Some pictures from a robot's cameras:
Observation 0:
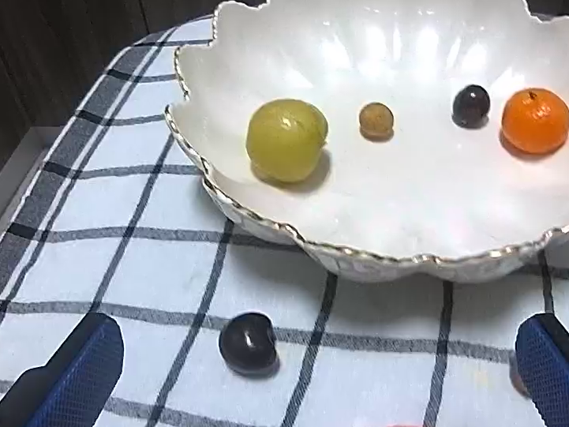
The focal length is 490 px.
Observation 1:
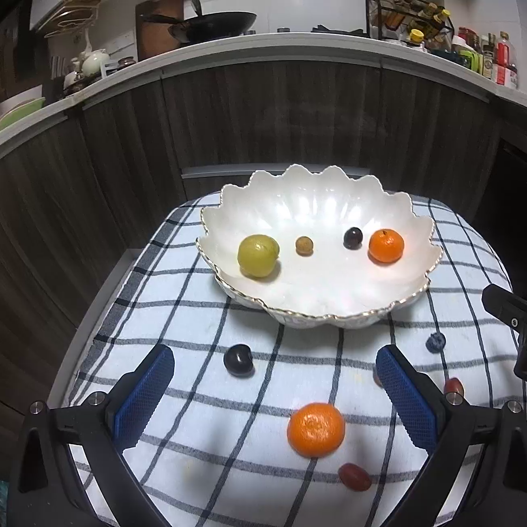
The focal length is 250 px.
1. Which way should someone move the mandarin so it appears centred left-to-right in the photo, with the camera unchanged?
Left.
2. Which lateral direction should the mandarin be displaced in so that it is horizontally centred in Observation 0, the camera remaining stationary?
Left.
